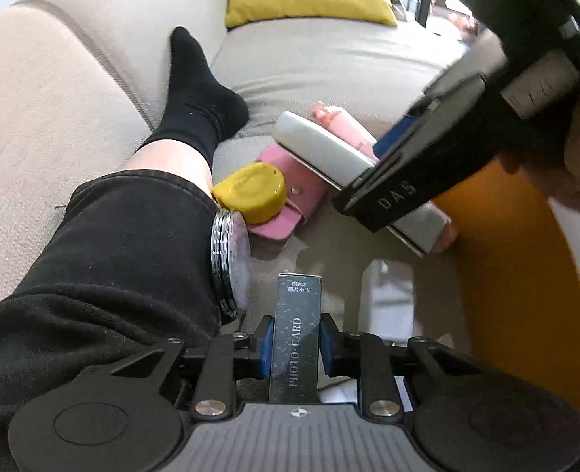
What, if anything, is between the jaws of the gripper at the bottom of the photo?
A small dark grey rectangular object is between its jaws.
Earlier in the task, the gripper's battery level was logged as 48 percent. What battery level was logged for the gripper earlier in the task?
The logged battery level was 48 percent.
Distance of the spot at <285, 208> from the lens?
24.4 cm
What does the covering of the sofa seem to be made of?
The sofa seems to be covered in woven fabric.
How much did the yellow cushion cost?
Can't tell from the photo.
Which is closer to where the photo was taken from, pixel <171, 202> or the dark photo card box at <295, 335>?
the dark photo card box at <295, 335>
